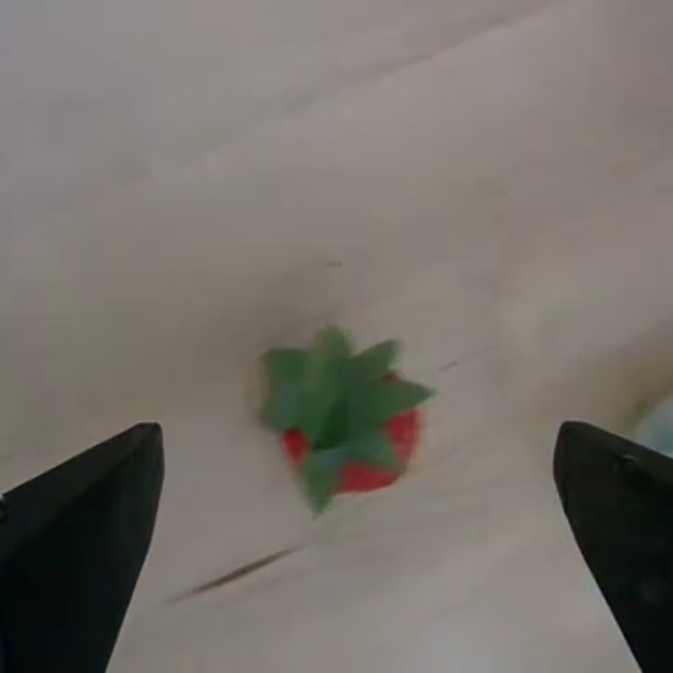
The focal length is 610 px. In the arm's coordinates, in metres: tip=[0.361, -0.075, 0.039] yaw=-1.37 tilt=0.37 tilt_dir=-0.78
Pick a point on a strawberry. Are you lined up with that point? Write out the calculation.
Strawberry: pixel (343, 421)
Spot straight below the gripper: (278, 397)
Gap right in the picture ≈ 0.013 m
Gap up in the picture ≈ -0.005 m
Picture right, in the arm's axes = (cos(yaw), sin(yaw)) = (cos(-1.37), sin(-1.37)) = (0.199, -0.980)
Picture up, in the arm's axes = (-sin(yaw), cos(yaw)) = (0.980, 0.199)
Move = gap right * picture right + gap up * picture up = 0.013 * (0.199, -0.980) + (-0.005) * (0.980, 0.199) = (-0.002, -0.014) m
Goal = tip + move = (0.361, -0.075) + (-0.002, -0.014) = (0.359, -0.089) m
Length of the move = sqrt((-0.002)^2 + (-0.014)^2) = 0.014 m
Lined up (within 0.02 m)? 0.014 < 0.02, so yes
